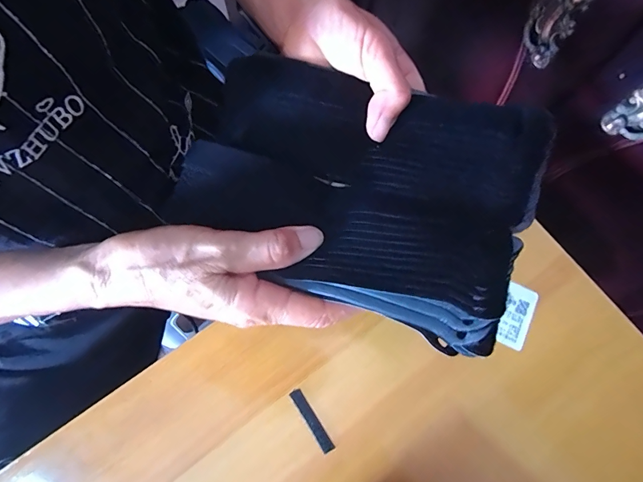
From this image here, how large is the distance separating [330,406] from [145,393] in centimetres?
13.6

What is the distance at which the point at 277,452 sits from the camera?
272mm

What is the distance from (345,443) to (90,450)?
0.179m

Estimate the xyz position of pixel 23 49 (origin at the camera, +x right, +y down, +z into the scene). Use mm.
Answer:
(-126, -81, 161)

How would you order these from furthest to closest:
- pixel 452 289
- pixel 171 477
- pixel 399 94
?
1. pixel 171 477
2. pixel 399 94
3. pixel 452 289

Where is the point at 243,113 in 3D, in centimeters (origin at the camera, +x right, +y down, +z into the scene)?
(-5.2, -8.4, 25.4)

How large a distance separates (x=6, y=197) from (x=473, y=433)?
1.068 feet

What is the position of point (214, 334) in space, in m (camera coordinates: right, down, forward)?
(-0.081, 0.070, 0.288)

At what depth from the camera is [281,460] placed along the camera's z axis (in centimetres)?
27.0

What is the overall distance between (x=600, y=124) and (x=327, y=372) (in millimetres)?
357

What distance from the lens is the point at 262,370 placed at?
0.285 m

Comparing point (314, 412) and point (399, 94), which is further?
point (314, 412)

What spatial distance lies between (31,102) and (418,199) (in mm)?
199

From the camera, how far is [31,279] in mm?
212

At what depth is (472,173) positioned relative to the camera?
0.725 ft

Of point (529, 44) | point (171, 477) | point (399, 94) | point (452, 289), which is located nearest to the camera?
point (452, 289)

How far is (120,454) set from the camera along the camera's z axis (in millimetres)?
270

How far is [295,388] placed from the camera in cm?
28.3

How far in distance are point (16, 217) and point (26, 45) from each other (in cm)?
8.9

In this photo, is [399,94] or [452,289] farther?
[399,94]

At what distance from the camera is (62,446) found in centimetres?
26.6

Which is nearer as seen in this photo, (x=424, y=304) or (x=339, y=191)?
(x=424, y=304)

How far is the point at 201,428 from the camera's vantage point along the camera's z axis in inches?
10.90
